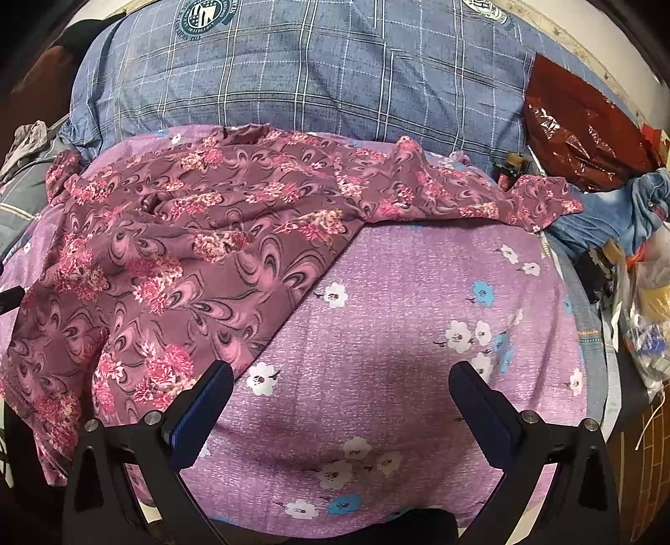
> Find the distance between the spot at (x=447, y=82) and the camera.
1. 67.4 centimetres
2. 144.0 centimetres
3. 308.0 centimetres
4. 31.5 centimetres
4
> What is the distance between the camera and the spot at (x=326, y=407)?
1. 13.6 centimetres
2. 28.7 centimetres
1
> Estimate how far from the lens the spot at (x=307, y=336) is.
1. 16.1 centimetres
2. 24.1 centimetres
1
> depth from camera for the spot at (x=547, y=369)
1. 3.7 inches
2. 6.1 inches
2
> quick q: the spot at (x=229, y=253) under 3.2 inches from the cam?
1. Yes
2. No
2
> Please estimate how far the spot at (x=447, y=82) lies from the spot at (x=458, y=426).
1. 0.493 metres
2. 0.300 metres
1
